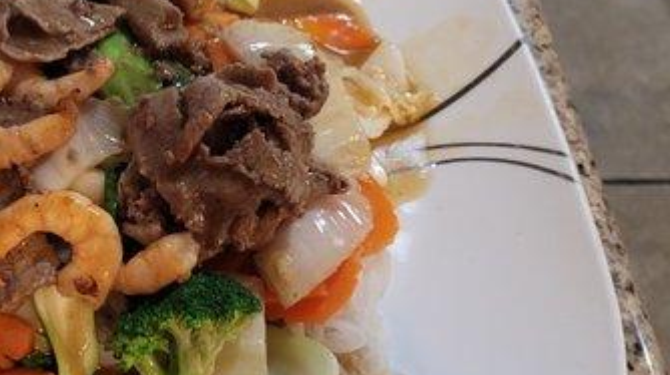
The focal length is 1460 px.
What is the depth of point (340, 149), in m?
0.464
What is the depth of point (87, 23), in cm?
46.1
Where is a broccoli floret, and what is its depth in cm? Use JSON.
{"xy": [177, 349], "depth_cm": 41.9}
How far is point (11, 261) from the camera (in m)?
0.425
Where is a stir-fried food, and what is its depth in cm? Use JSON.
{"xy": [125, 191], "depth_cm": 43.5}
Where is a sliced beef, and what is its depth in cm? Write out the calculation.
Position in the image: (221, 161)
Edges: (123, 185), (309, 141)
Size in the image = √((309 - 123)² + (185 - 141)²) = 191 px
Real size ≈ 5.6 cm
Distance from the camera = focal length × real size / size in the image = 1460 × 5.6 / 191 = 42.8 cm
